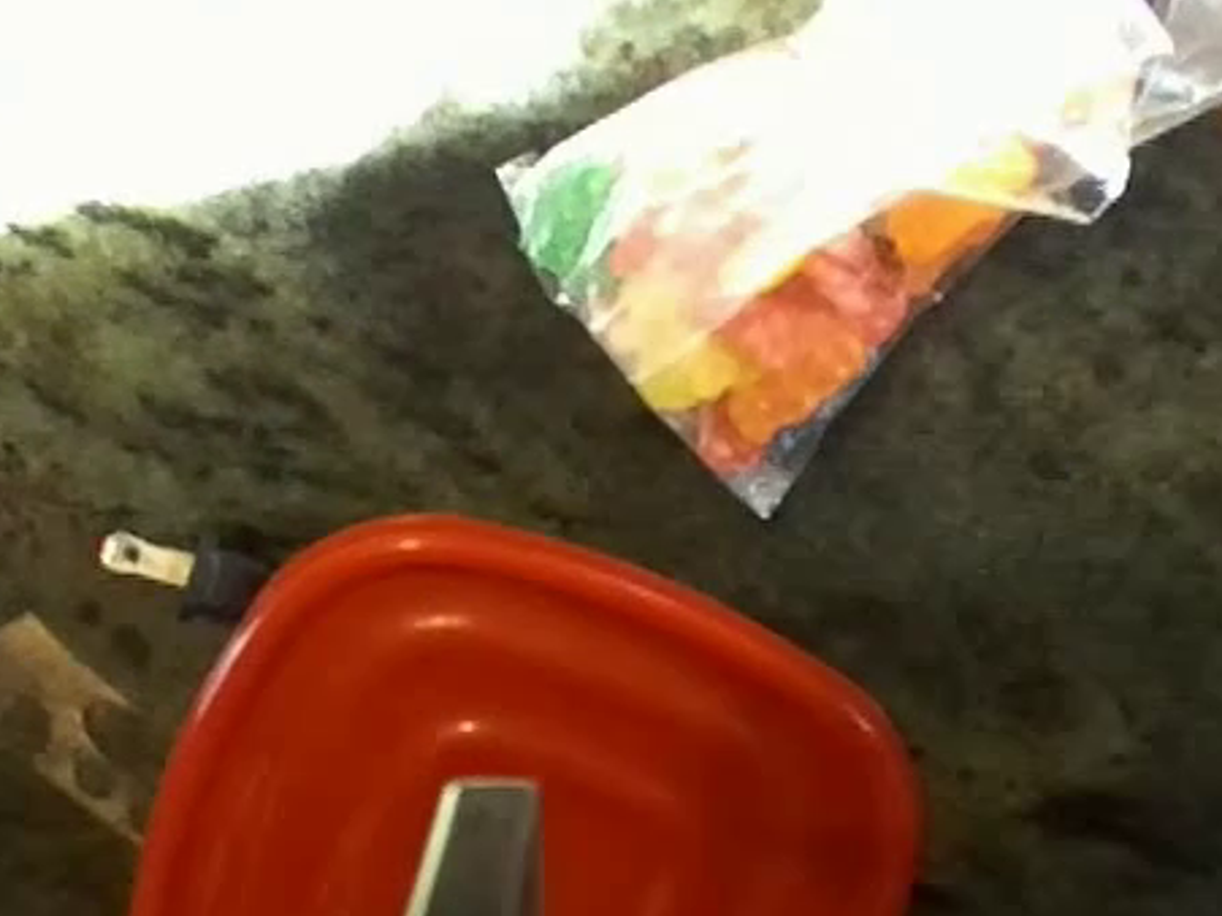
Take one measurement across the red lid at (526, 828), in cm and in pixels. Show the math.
True span: about 15.7 cm
Edge pixels: (165, 777), (908, 883)
Span in the image = sqrt((908 - 165)^2 + (883 - 777)^2) = 751 px
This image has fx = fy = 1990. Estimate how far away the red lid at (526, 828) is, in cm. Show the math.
Distance from the camera = focal length * true span / span in the image = 1990 * 15.7 / 751 = 41.6 cm
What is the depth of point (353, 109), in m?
0.395
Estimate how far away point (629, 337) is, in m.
0.379
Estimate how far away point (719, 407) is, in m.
0.389
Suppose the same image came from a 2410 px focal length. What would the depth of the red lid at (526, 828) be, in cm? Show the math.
Distance from the camera = focal length * true span / span in the image = 2410 * 15.7 / 751 = 50.4 cm
